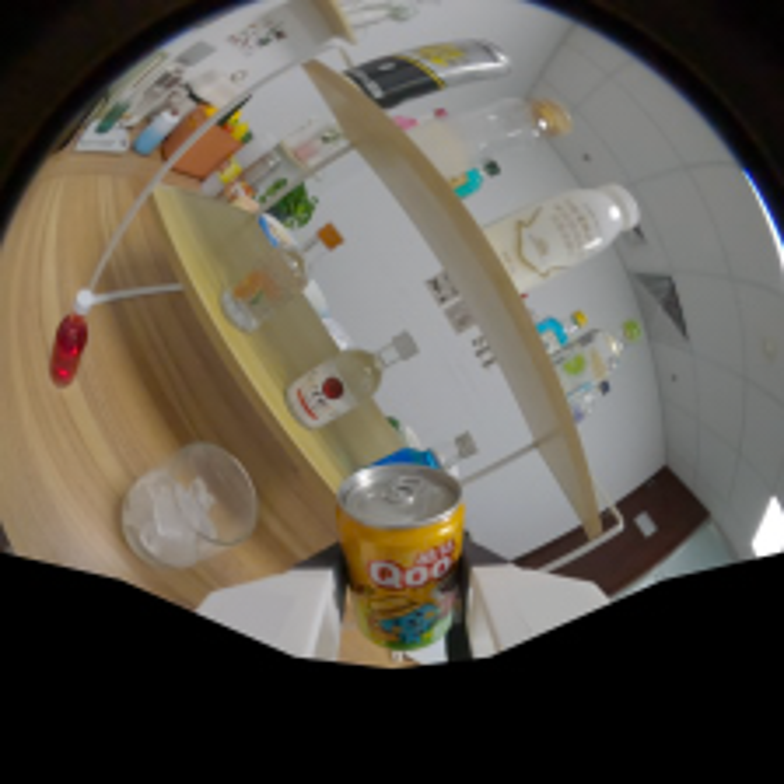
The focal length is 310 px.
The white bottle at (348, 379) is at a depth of 198 mm.
